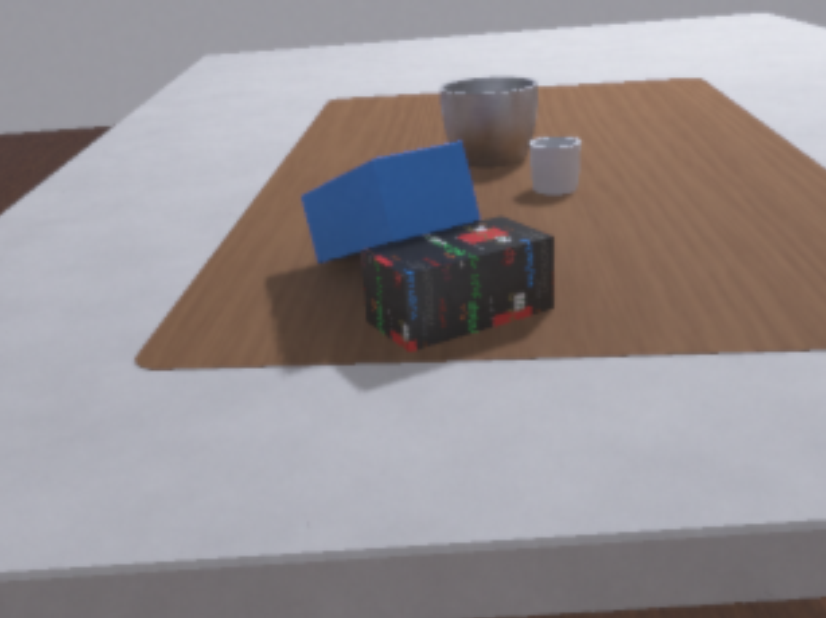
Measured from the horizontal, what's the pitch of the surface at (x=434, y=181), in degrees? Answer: 68
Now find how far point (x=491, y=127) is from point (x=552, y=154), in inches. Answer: 3.2
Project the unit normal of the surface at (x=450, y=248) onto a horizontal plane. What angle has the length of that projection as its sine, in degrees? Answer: 1
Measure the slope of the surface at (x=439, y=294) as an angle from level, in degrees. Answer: 90
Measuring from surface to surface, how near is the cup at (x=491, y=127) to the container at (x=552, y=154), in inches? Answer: 1.8
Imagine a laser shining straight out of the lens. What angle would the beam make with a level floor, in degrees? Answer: 23
